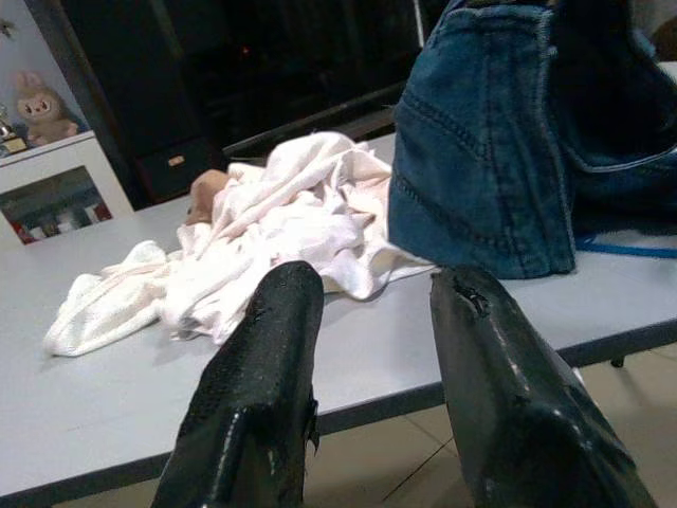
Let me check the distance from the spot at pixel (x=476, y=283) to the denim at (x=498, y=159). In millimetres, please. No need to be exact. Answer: 182
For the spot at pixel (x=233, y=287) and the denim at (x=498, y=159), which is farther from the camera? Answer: spot at pixel (x=233, y=287)
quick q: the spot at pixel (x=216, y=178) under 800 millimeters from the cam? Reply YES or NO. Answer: YES
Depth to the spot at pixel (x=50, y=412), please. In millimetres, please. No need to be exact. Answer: 301
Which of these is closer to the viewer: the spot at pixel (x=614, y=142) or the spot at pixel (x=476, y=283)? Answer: spot at pixel (x=476, y=283)
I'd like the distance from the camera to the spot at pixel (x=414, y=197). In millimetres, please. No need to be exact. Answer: 305
